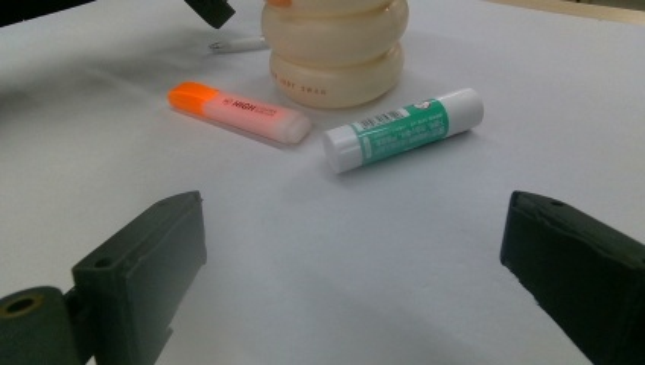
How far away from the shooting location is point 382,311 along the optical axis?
0.450ft

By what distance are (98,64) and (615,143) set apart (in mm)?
427

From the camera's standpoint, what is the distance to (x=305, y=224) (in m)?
0.17

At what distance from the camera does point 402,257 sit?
153 mm

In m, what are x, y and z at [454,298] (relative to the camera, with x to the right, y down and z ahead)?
(0.056, 0.049, 0.138)

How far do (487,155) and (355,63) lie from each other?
0.324ft

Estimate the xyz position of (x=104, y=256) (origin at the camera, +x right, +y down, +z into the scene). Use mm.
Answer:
(-41, 14, 62)

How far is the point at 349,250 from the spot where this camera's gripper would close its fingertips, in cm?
5.2

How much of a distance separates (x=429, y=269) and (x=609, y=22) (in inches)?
12.78

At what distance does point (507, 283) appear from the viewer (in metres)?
0.14

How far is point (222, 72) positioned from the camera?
0.957 feet

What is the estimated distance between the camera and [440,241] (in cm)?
15.7

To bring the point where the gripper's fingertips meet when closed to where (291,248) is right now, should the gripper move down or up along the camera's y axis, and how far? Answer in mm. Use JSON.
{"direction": "down", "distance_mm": 24}

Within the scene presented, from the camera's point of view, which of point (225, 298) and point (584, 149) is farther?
point (584, 149)

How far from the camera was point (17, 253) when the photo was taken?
17.4cm

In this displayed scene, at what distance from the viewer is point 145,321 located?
0.06m

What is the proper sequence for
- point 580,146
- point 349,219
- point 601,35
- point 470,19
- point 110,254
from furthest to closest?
point 470,19
point 601,35
point 580,146
point 349,219
point 110,254

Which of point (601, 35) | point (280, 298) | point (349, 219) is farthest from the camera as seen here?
point (601, 35)

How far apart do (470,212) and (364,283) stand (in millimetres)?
67

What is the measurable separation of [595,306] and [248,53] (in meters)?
0.31

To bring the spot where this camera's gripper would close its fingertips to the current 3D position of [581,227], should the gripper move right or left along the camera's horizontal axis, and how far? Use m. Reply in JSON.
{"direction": "right", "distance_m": 0.048}

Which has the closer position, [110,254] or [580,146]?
[110,254]

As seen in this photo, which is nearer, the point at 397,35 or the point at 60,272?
the point at 60,272

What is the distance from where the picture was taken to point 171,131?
0.779ft

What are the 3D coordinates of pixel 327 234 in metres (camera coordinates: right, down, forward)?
(0.003, 0.026, 0.165)

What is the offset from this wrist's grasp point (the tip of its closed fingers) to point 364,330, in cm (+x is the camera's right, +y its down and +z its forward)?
(0.8, 5.1, 2.0)

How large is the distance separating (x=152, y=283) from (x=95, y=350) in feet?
0.05
